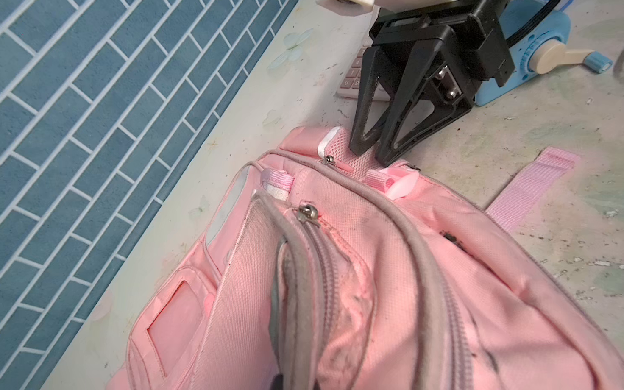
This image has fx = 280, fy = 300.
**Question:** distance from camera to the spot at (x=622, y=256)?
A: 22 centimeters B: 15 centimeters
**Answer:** A

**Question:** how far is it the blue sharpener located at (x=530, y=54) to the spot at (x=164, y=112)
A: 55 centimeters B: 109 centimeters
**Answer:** A

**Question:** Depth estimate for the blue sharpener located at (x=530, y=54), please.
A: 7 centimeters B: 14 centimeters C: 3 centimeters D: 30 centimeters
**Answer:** D

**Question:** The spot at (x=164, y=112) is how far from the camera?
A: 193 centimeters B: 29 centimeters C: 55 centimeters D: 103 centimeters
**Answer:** C

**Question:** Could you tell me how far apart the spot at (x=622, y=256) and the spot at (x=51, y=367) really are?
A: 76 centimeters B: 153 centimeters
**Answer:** A

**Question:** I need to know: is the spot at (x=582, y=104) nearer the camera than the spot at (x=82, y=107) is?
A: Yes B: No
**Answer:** A

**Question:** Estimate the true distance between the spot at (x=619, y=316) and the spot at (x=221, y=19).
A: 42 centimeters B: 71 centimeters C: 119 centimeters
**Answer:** B

